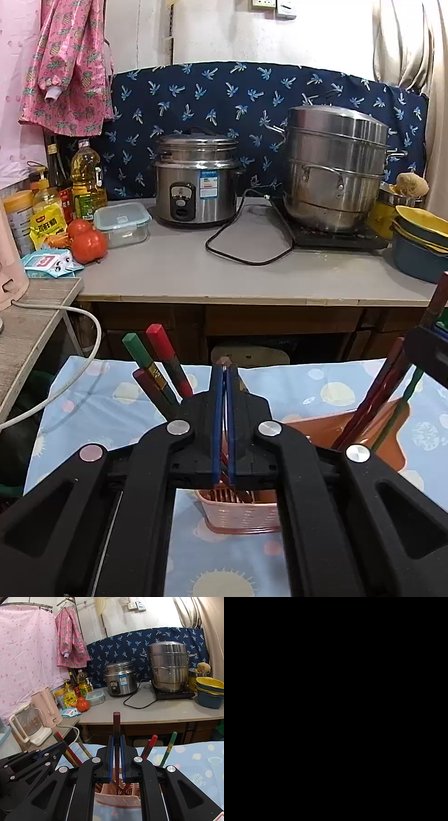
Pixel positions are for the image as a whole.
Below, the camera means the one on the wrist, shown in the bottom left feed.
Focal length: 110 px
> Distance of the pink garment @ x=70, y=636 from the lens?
approximately 77.9 cm
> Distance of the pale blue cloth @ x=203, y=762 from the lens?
approximately 23.3 cm
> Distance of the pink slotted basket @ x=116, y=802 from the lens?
approximately 17.5 cm
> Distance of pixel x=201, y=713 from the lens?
approximately 42.6 cm
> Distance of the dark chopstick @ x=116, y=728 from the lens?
approximately 10.4 cm
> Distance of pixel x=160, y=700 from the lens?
approximately 64.3 cm
